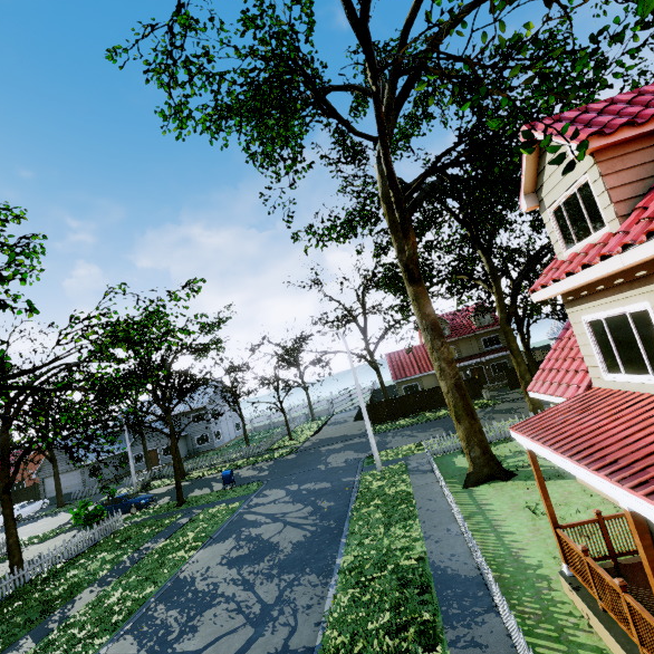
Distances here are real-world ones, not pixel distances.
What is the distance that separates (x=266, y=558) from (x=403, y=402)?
24770 mm

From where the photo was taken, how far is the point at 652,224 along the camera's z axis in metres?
4.58

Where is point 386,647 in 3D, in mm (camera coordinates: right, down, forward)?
(1252, 6688, 7507)

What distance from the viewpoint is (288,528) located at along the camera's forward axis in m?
15.7

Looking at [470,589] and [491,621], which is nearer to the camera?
[491,621]

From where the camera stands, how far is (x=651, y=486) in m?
4.00

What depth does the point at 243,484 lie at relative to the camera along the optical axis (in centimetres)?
2597

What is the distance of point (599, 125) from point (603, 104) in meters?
1.09

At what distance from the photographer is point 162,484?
34.8 m

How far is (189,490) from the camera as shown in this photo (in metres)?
29.3

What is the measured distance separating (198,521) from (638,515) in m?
20.5

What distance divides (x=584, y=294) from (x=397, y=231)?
10.6 meters

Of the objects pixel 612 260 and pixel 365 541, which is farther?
pixel 365 541

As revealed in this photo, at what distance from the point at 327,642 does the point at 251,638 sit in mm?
2269

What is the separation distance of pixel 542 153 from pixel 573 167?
2.94 m

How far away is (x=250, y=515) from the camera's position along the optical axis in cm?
1894

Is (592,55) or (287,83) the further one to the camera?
(287,83)

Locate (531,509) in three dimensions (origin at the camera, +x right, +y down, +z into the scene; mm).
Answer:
(6488, 5771, 11245)

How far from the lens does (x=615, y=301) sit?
642cm

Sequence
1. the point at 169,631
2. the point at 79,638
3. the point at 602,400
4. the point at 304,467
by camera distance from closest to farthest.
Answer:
the point at 602,400
the point at 169,631
the point at 79,638
the point at 304,467

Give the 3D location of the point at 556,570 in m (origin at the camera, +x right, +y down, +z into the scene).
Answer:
(5.34, 5.67, 8.27)

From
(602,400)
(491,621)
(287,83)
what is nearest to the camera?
(602,400)

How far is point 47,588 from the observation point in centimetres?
1568
